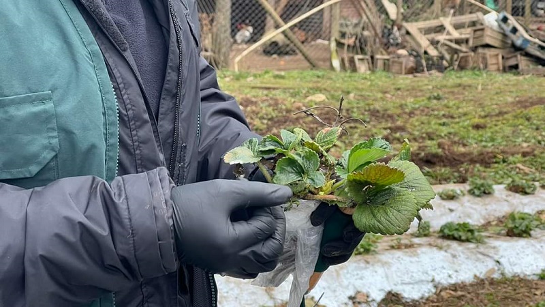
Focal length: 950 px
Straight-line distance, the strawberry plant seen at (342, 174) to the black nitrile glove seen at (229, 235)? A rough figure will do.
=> 168 mm
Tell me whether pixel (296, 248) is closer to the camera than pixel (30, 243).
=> Nope
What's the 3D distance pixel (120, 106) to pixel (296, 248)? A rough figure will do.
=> 263 mm
